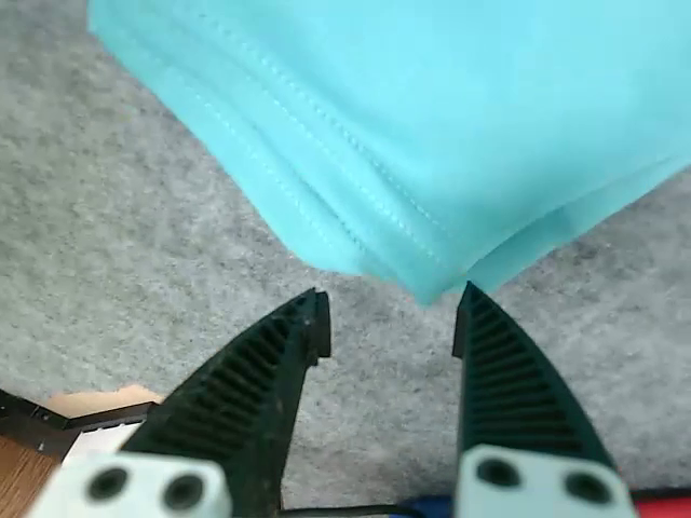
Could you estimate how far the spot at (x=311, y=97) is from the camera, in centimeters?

Estimated at 12 cm.

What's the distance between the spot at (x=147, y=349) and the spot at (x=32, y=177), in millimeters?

~78 mm

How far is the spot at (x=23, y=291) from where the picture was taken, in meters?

0.19 m.

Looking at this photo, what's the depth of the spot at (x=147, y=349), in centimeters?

20 cm, roughly.

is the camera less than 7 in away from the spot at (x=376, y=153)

yes

